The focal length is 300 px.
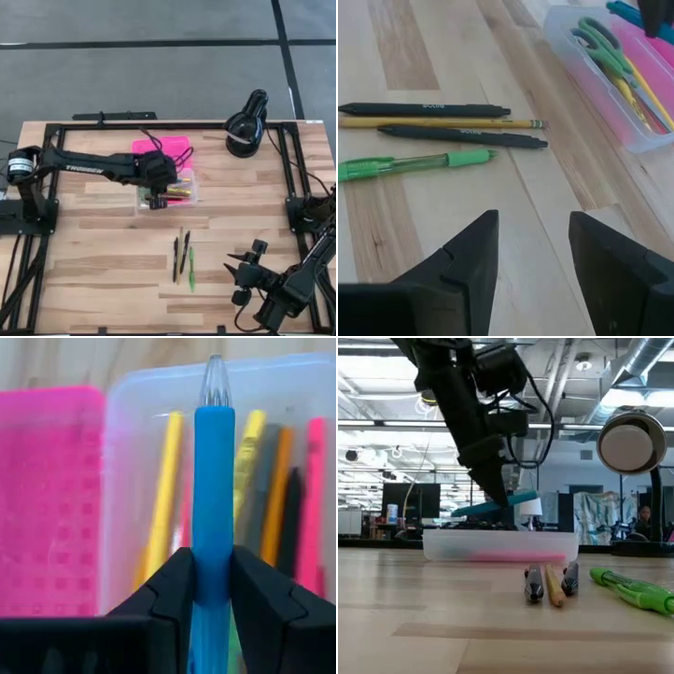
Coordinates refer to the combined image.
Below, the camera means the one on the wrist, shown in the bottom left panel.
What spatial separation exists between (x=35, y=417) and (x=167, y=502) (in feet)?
0.37

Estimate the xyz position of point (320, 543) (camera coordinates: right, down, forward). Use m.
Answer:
(0.083, 0.021, 0.160)

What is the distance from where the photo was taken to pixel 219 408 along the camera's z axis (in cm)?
9.0

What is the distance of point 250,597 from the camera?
7.6 cm

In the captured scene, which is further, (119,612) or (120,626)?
(119,612)

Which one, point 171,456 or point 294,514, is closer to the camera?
point 294,514

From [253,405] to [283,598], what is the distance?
5.56 inches

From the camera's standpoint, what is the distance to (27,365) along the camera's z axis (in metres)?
0.25

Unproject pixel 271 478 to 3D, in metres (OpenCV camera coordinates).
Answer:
(0.059, -0.016, 0.169)

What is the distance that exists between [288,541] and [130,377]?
0.13m

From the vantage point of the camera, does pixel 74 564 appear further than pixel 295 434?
Yes

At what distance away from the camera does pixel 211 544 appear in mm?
92

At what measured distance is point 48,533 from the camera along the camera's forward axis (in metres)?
0.21

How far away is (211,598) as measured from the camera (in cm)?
9.2

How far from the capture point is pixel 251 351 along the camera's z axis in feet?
0.65

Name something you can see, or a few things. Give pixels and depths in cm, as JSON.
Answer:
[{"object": "blue pen", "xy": [214, 469], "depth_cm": 9.1}]

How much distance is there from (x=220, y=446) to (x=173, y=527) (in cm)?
10.0

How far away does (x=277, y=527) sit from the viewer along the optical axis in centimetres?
16.7
